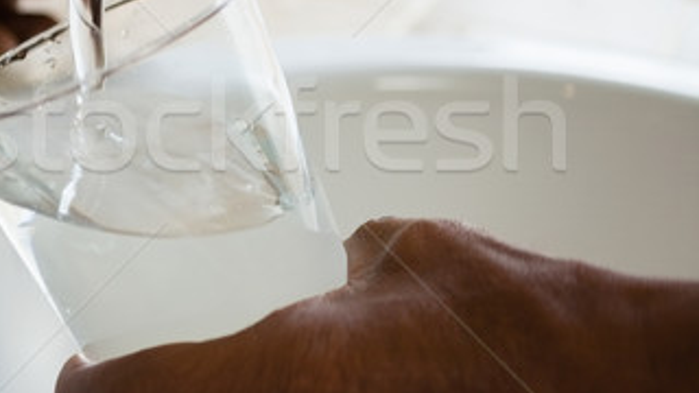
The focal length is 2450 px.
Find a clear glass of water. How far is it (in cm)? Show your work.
Location: (153, 171)
Opposite edges: (27, 44), (289, 302)
Apparent size = √((289 − 27)² + (302 − 44)²) = 368 px
Actual size ≈ 9.0 cm
Distance = focal length × actual size ÷ apparent size = 2450 × 9.0 ÷ 368 = 59.9 cm
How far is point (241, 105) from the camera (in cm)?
62.3
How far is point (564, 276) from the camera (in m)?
0.589
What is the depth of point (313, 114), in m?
0.828
